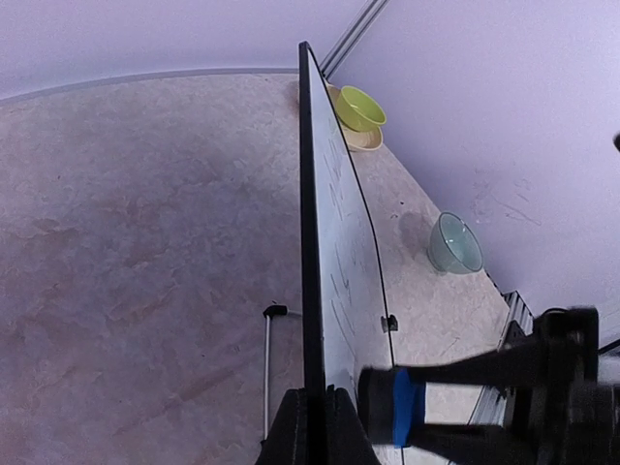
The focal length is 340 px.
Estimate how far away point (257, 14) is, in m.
0.525
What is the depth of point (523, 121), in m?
0.593
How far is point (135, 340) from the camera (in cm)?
26.7
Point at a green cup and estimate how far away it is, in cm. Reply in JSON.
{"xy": [350, 108], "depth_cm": 62.9}
